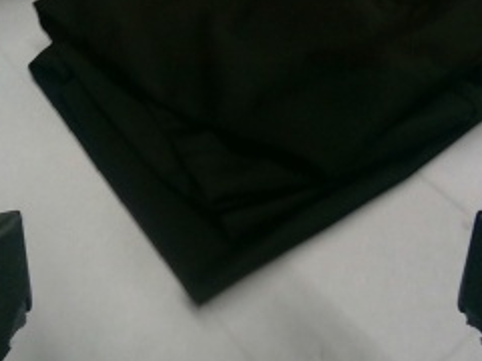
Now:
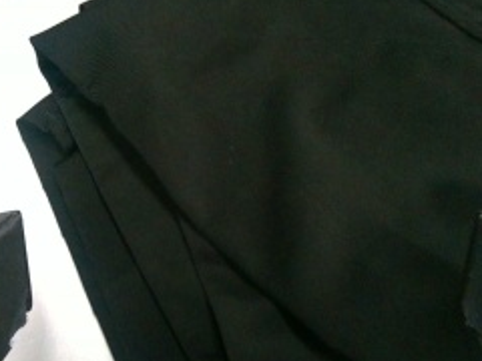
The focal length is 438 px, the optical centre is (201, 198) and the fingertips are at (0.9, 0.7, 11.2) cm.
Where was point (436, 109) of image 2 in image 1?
[306, 11]
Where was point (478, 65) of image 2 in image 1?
out of view
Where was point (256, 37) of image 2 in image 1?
out of view
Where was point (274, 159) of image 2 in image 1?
[204, 56]
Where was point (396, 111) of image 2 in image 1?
[281, 17]
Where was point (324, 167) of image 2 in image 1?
[237, 55]
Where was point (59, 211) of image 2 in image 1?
[67, 118]
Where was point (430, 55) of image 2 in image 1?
out of view
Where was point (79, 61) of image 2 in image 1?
[67, 12]
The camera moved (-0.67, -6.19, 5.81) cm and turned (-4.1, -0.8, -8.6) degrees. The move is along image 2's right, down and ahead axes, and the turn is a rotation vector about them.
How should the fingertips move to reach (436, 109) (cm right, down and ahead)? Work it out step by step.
In image 1: (306, 11)
Lens distortion: small
With the camera's turn undone = (306, 11) rotated by (4.1, 0.8, 8.6) degrees = (346, -9)
Disparity in y = -9 - 109 = -118 px
Pixels from centre = -9 - 198 = -207 px
Depth = (focal length * move down - pixels from centre * move ahead) / disparity = (438 * (-6.19) - (-207) * 5.81) / (-118) = (-2711.22 - (-1202.67)) / (-118) = -1508.55 / (-118) = 12.8 cm
Right of the camera = (x - centre x) * depth / focal length = (436 - 201) * 12.8 / 438 = 6.9 cm
Down from the camera = (y - centre y) * depth / focal length = (109 - 198) * 12.8 / 438 = -2.6 cm
Offset = (right, down, depth) - fingertips = (6.9, -2.6, 12.8) - (0.9, 0.7, 11.2) = (6.0, -3.3, 1.6) cm
Is that point where the fingertips would close? no
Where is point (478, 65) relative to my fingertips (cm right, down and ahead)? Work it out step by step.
In image 1: out of view, so can't triangulate
Depth by eye ≈ 13.2 cm
Right of the camera = (x - centre x) * depth / focal length = (478 - 201) * 13.2 / 438 = 8.3 cm
Down from the camera = (y - centre y) * depth / focal length = (65 - 198) * 13.2 / 438 = -4.0 cm
Offset = (right, down, depth) - fingertips = (8.3, -4.0, 13.2) - (0.9, 0.7, 11.2) = (7.4, -4.7, 2.0) cm
Is that point where the fingertips would close? no
